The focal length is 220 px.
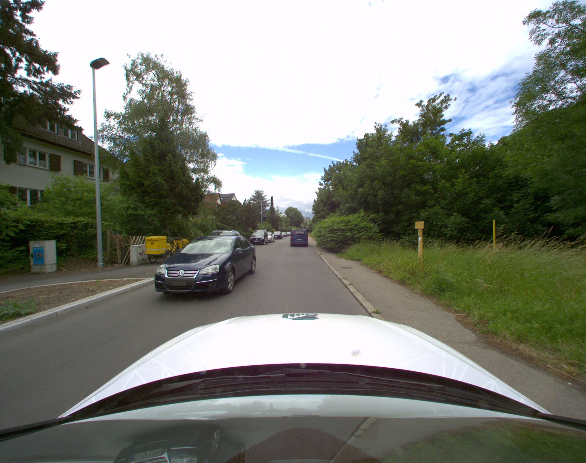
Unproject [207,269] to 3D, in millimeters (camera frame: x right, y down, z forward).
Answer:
(-2229, 967, 5468)

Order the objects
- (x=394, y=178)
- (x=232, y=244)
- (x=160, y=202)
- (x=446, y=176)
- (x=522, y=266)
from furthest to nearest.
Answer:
(x=394, y=178) > (x=446, y=176) > (x=160, y=202) > (x=232, y=244) > (x=522, y=266)

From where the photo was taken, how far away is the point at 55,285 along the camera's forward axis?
6.16 m

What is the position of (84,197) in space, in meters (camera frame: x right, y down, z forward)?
(-9.12, -1.37, 9.41)

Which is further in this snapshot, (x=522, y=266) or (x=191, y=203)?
(x=191, y=203)

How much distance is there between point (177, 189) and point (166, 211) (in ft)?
4.55

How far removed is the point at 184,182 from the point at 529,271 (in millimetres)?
14438

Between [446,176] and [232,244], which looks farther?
[446,176]

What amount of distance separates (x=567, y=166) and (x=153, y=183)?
17710 mm

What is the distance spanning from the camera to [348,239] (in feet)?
45.2

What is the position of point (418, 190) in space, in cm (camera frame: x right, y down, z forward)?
(831, -267, 1505)

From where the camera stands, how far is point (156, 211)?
40.4 feet

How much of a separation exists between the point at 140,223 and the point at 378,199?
15.3m

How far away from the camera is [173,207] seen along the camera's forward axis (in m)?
12.9

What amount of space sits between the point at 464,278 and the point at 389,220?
12.7m

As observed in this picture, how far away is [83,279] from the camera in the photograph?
683cm

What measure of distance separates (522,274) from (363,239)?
30.4 feet

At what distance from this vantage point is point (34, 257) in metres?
8.63

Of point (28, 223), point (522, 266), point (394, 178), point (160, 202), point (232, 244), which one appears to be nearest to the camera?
point (522, 266)

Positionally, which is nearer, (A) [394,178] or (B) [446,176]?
(B) [446,176]

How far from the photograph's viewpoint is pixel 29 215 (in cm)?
916

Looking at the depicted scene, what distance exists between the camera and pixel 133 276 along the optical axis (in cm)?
727

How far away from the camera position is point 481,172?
41.9 ft
